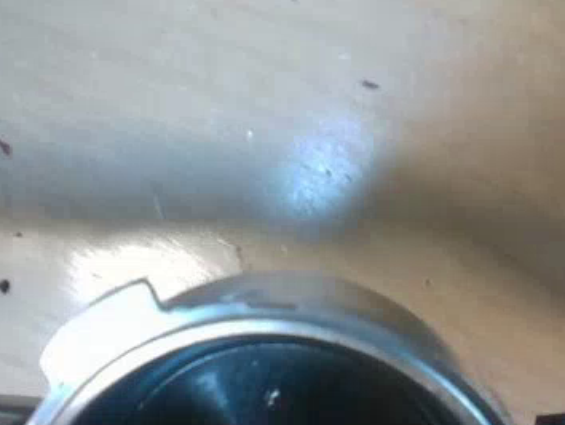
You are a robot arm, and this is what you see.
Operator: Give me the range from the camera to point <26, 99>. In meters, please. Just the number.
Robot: 0.265
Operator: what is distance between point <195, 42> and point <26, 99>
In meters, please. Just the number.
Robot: 0.050
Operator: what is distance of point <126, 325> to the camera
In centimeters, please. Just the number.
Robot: 10.4
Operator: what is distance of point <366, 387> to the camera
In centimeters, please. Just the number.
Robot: 11.9
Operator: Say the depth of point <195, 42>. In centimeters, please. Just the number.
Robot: 25.5
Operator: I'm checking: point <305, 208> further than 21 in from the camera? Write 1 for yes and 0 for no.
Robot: 0
